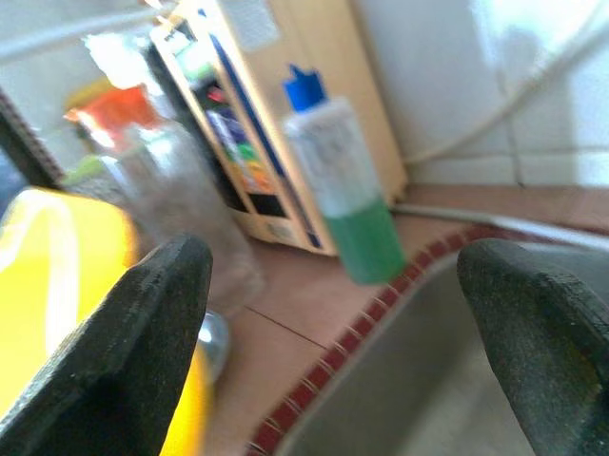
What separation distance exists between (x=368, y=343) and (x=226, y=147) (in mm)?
251

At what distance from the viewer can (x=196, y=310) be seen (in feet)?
0.287

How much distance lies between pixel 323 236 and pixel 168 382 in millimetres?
325

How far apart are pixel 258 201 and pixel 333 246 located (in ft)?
0.357

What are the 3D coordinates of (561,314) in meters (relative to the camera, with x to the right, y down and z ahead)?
(0.044, 0.016, 0.065)

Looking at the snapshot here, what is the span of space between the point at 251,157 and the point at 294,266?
0.143 m

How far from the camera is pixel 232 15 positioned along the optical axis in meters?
0.308

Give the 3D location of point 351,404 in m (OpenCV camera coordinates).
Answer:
(0.040, 0.152, 0.317)

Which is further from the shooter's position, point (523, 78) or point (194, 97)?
point (194, 97)

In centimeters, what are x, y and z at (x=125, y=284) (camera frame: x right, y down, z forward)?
(-3.3, 1.1, 7.1)

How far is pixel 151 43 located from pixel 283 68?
176 mm

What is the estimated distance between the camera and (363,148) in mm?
322

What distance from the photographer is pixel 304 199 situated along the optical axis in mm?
375

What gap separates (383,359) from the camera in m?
0.340

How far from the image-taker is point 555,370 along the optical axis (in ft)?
0.218

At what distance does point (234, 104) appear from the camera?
360 mm

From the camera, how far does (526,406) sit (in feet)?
0.243

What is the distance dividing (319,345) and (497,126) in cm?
28.2

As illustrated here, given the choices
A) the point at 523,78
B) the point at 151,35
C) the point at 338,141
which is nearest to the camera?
the point at 338,141

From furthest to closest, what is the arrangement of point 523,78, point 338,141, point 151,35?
point 151,35, point 523,78, point 338,141

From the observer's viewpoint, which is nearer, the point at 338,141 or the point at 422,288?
the point at 338,141

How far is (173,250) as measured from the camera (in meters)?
0.086

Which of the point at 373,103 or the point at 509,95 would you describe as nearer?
the point at 509,95
